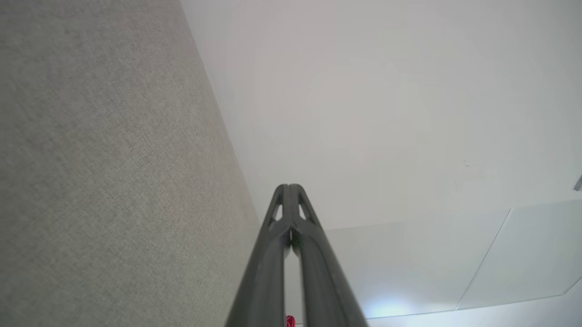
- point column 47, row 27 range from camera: 5.2 inches
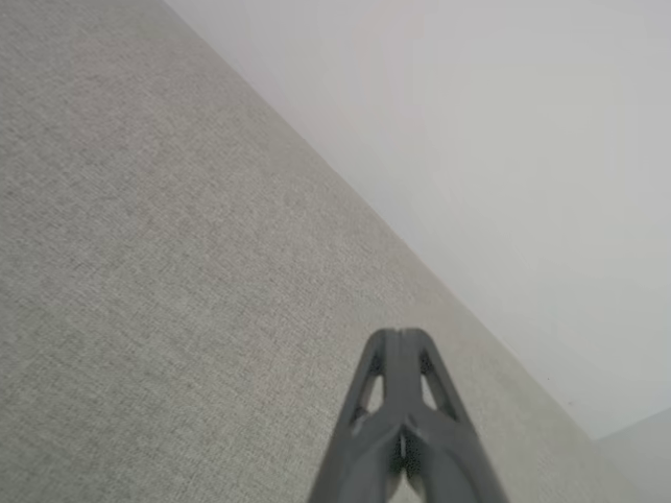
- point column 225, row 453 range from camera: 8.3 inches
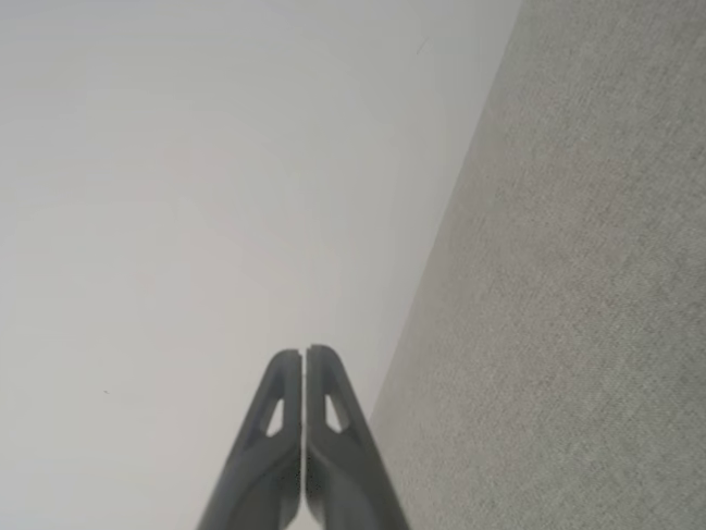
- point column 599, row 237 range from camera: 9.0 inches
